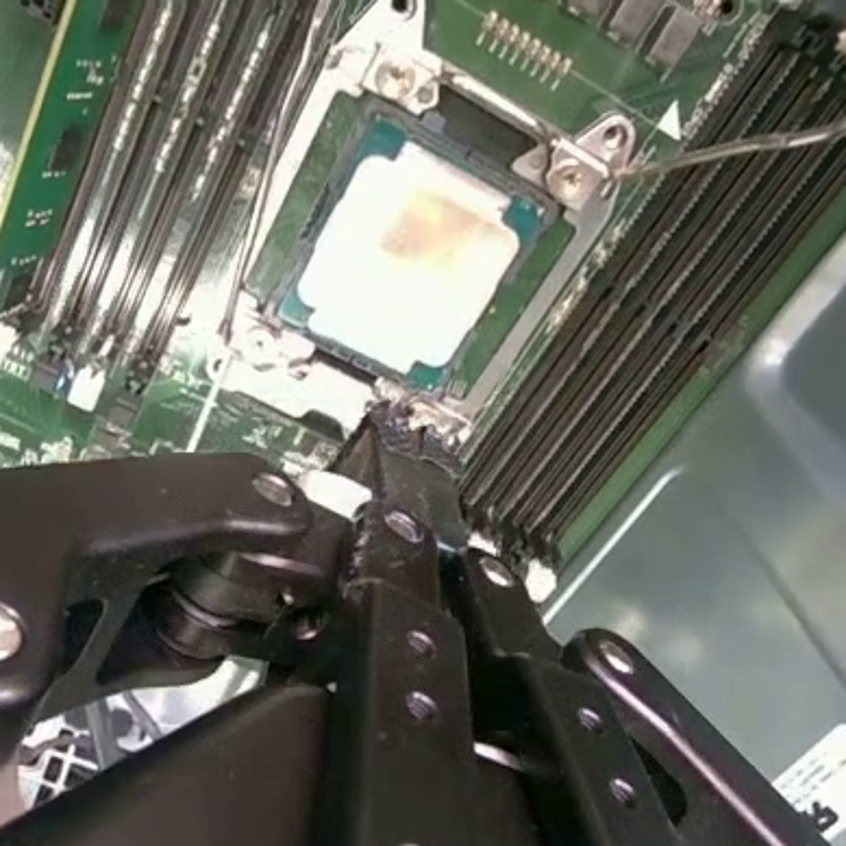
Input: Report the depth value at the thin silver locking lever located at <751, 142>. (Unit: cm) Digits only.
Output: 18.9
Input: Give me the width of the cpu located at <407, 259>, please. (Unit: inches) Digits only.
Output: 1.7
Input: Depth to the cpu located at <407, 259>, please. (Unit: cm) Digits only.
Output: 20.4
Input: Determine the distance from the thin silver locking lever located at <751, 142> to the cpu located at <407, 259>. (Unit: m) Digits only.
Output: 0.079
